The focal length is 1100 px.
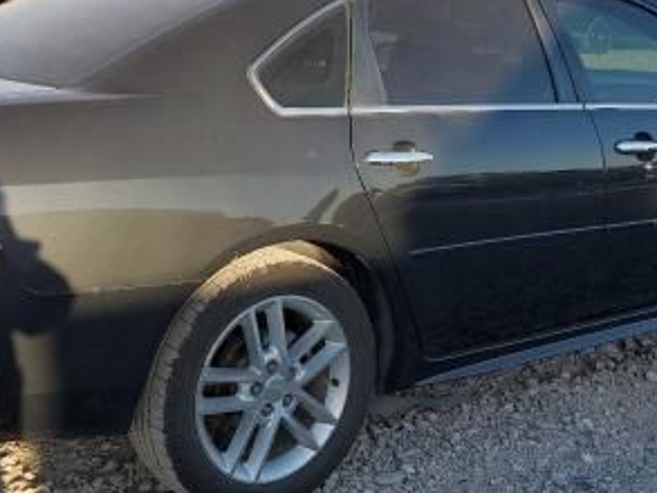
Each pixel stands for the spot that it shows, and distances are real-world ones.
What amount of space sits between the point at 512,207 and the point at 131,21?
1302 mm

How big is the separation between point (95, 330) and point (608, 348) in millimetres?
2531

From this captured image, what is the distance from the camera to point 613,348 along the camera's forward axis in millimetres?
4560

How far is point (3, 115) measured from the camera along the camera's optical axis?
2.68m

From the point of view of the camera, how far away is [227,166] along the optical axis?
2886 mm

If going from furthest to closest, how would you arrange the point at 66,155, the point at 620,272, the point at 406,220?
1. the point at 620,272
2. the point at 406,220
3. the point at 66,155

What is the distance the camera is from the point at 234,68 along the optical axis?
9.92 feet

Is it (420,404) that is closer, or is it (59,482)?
(59,482)

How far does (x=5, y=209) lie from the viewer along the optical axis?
257 centimetres

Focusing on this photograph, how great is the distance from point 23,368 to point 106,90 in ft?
2.44

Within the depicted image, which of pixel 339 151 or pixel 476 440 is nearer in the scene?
pixel 339 151

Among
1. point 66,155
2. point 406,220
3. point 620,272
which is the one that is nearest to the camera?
point 66,155

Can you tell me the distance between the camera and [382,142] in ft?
10.5

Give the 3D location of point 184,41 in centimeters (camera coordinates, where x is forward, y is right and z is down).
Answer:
(301, -39, -56)

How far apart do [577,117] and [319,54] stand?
1.01 metres

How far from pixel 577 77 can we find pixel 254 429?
1.67 meters

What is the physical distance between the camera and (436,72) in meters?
3.45

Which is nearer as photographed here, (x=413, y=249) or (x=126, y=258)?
(x=126, y=258)

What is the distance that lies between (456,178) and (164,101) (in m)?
0.95

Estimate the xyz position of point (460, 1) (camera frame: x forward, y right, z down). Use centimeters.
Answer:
(361, 43, -80)

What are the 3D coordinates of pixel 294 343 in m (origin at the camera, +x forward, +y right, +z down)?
(3.12, -0.10, 0.28)

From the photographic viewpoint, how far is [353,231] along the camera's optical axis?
3.11m

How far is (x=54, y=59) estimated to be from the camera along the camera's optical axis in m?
3.12
